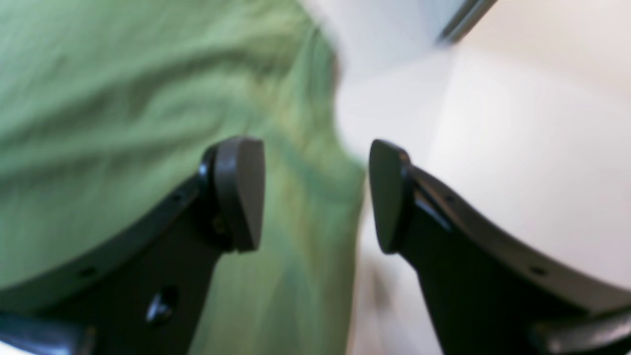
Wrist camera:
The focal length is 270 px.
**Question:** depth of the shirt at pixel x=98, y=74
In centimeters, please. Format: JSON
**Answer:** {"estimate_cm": 18.8}

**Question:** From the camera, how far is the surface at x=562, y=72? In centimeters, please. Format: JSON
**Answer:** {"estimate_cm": 29.9}

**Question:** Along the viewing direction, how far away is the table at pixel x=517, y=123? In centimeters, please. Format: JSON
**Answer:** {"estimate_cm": 25.6}

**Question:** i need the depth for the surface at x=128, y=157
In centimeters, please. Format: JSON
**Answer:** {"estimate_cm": 17.0}

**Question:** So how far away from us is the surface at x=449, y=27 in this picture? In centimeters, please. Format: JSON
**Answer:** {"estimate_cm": 26.5}

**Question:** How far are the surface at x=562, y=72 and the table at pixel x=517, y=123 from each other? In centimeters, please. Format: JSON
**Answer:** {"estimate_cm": 11.5}

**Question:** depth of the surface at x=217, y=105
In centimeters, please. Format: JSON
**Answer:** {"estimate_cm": 19.2}

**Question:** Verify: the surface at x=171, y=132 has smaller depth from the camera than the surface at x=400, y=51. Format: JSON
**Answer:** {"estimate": true}

